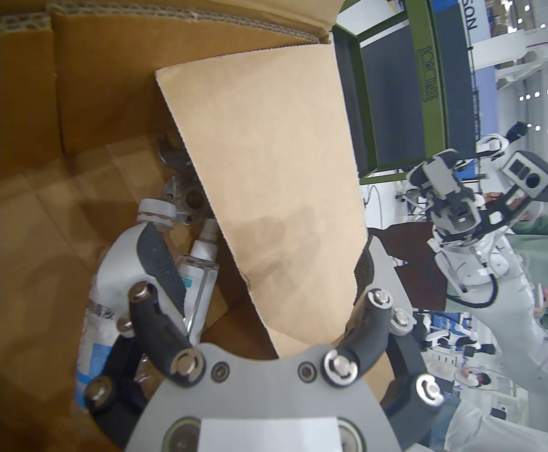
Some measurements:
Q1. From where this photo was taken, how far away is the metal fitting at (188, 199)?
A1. 0.209m or so.

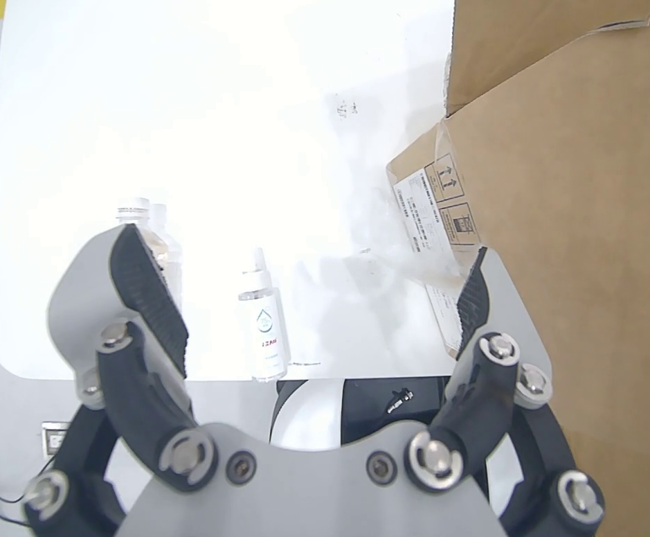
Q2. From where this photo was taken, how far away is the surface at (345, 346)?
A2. 0.398m or so.

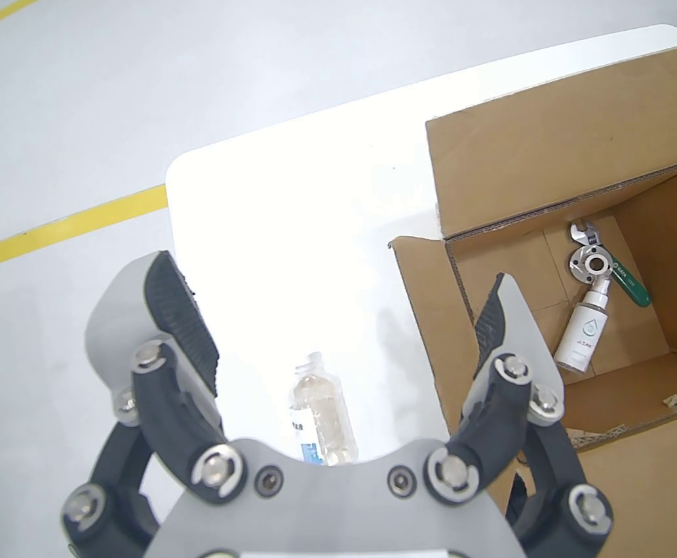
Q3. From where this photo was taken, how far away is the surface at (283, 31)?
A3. 1.224m or so.

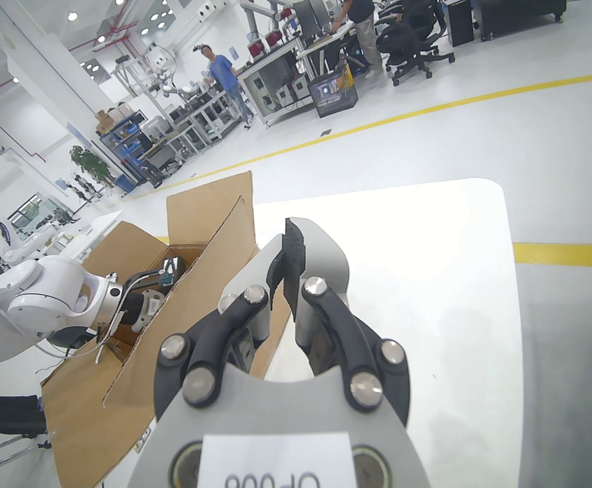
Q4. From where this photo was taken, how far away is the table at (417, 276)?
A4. 0.358m or so.

